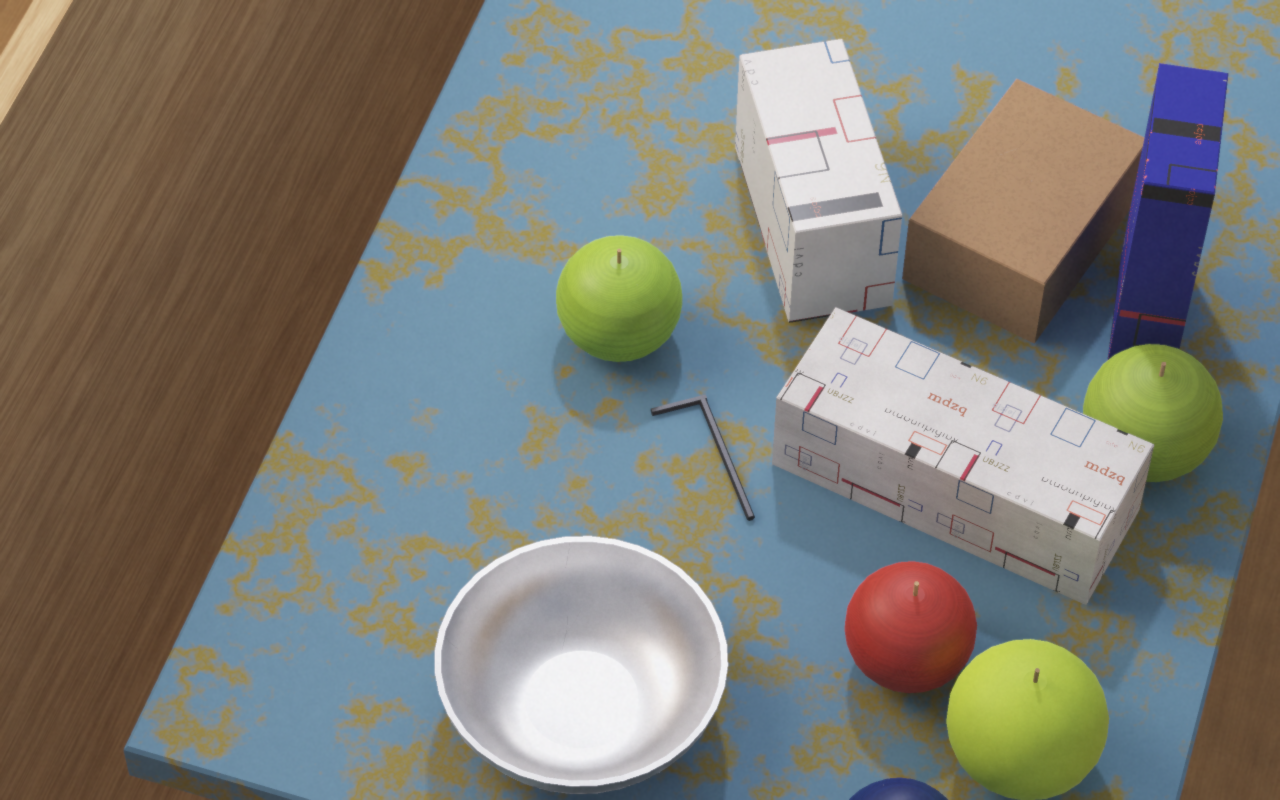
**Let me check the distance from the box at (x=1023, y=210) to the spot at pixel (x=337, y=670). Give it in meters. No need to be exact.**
About 0.5 m

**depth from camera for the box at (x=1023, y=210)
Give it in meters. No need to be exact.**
About 1.8 m

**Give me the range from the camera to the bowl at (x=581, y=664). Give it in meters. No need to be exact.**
About 1.7 m

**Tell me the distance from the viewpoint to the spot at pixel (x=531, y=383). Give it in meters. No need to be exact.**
About 1.8 m

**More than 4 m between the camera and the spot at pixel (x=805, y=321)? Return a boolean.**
False

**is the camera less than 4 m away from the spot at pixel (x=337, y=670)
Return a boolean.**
True

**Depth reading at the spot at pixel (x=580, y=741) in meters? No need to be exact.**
About 1.7 m

